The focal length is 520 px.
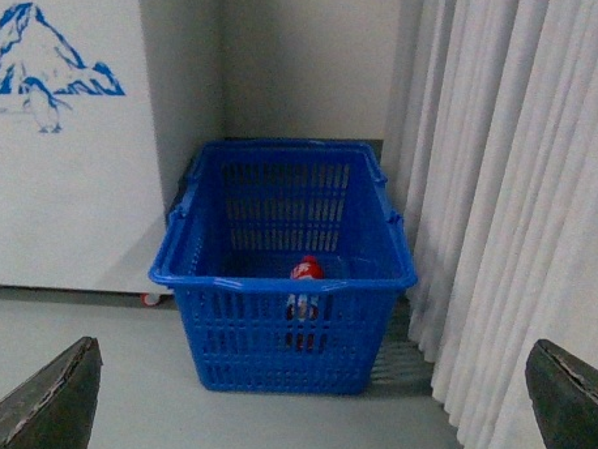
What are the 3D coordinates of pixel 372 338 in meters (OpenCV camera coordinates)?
(0.101, 0.158, 0.721)

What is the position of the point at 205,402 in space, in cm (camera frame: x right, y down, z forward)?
(-14.0, 26.7, 76.2)

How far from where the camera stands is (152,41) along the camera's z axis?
0.720m

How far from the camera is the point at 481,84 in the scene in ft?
1.954

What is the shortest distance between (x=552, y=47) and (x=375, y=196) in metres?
0.383

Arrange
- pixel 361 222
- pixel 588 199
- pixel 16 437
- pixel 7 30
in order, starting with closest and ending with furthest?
pixel 16 437 → pixel 588 199 → pixel 7 30 → pixel 361 222

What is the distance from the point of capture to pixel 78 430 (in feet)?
0.287

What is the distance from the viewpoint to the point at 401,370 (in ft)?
2.699

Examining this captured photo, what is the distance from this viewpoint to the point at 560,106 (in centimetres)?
45.9

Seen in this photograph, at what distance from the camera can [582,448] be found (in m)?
0.086

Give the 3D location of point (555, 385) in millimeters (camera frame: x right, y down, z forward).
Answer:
(45, 28, 93)

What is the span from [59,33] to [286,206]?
1.708 feet

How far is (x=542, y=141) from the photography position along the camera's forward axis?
0.489 m

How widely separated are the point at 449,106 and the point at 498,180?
159 mm

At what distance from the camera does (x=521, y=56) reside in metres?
0.517

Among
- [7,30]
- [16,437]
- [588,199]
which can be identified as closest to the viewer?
[16,437]

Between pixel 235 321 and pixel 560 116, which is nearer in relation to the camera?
pixel 560 116

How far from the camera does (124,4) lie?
26.18 inches

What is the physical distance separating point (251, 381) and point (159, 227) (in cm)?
28.4

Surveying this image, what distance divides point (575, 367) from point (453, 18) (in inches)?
27.30

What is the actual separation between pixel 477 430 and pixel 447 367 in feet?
0.338

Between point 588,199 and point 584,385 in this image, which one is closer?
point 584,385

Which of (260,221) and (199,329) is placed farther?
(260,221)
